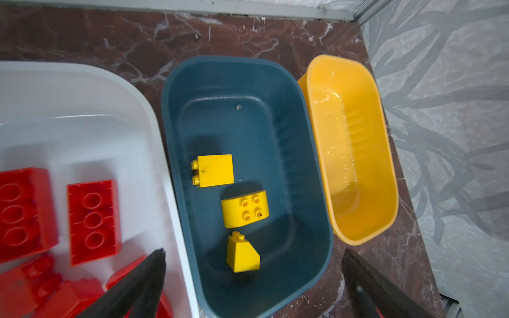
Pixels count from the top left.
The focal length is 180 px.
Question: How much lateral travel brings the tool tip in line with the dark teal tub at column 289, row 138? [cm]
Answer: Looks like 5.4 cm right.

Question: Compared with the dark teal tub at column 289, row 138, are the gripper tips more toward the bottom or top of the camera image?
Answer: The gripper tips are closer to the bottom edge than the dark teal tub at column 289, row 138.

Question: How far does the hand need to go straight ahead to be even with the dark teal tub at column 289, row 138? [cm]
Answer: The dark teal tub at column 289, row 138: 17.6 cm.

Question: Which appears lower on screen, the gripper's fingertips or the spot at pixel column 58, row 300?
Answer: The spot at pixel column 58, row 300 is lower in the frame.

